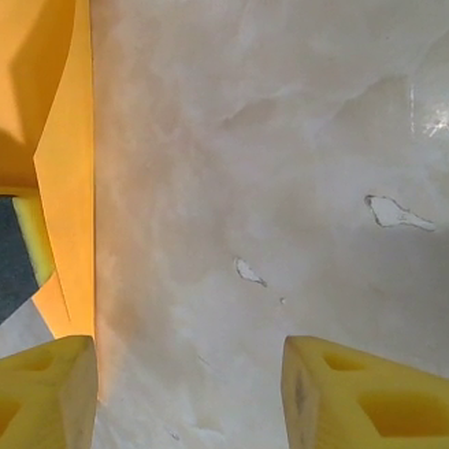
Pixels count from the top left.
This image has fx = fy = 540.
so is the paper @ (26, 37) left of the tool tip or what
yes

How far does the TCP still need to travel forward to reach the level of the paper? Measure in metres.
0.132 m

